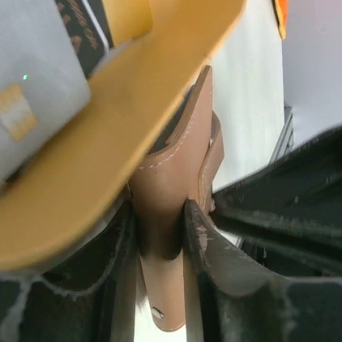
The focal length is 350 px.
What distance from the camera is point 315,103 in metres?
0.606

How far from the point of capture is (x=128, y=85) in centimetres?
11.6

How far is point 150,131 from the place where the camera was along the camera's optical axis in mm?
91

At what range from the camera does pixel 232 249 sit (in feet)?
0.296

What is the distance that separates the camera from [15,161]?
8.0 centimetres

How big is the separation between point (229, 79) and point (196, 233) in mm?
207

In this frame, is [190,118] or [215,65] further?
[215,65]

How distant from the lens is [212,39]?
0.135m

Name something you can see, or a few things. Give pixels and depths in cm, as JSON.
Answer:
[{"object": "black striped card", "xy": [76, 9], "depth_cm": 9.5}]

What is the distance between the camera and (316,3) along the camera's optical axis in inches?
20.68

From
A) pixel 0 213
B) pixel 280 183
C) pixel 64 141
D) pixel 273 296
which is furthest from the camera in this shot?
pixel 280 183

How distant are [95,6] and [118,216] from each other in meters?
0.071

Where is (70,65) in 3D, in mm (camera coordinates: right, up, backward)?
(-27, 28, -93)

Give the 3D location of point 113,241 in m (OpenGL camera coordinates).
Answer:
(-0.016, -0.020, -0.097)

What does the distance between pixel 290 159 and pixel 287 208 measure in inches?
1.10

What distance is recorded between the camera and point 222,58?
0.267 metres

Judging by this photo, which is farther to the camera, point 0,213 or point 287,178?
point 287,178

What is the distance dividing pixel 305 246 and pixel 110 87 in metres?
0.128
